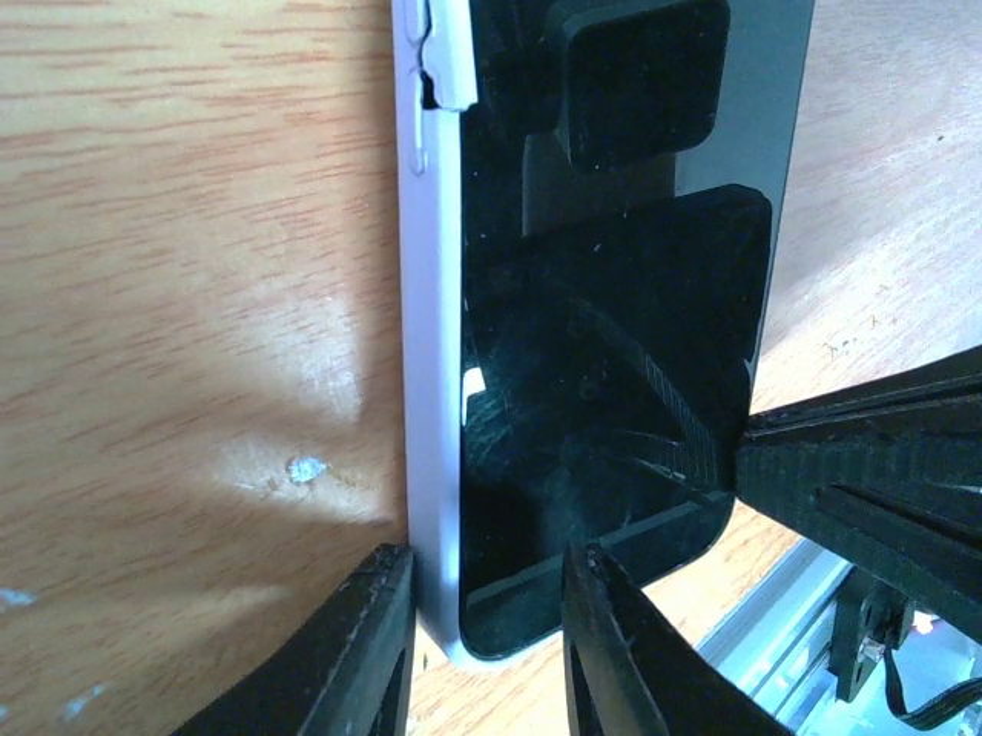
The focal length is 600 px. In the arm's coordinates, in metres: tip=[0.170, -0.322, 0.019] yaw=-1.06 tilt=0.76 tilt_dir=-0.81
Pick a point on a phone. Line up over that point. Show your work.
Phone: pixel (594, 146)
Where the gripper would land: (490, 576)
Offset right in the image ~ 0.016 m
Offset up in the image ~ 0.065 m
Image right, in the arm's axes = (cos(yaw), sin(yaw)) = (cos(-1.06), sin(-1.06)) = (0.489, -0.872)
Image up, in the arm's axes = (-sin(yaw), cos(yaw)) = (0.872, 0.489)
Move = offset right * image right + offset up * image up = 0.016 * (0.489, -0.872) + 0.065 * (0.872, 0.489) = (0.065, 0.018) m
New position = tip + move = (0.170, -0.322) + (0.065, 0.018) = (0.235, -0.304) m
Length of the move = sqrt(0.065**2 + 0.018**2) = 0.067 m
Lined up before moving (within 0.02 m)? 0.067 >= 0.02, so no
